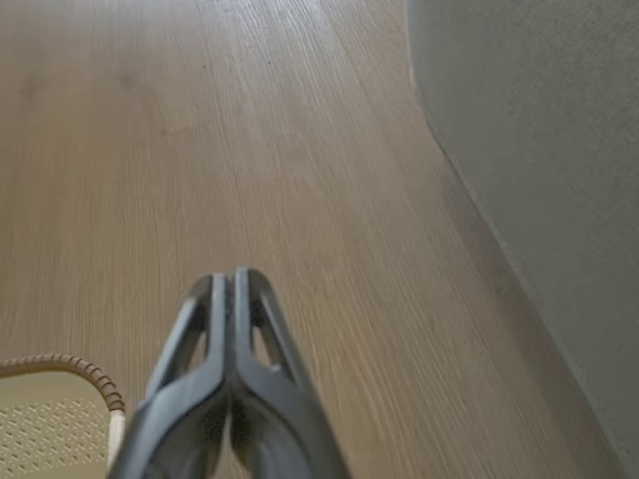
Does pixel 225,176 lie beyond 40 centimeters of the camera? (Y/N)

Y.

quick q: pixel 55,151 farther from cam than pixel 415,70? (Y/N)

Y.

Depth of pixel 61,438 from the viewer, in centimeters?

41.5 centimeters.

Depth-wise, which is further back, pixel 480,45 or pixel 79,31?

Pixel 79,31.

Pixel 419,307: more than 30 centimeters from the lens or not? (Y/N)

Y.

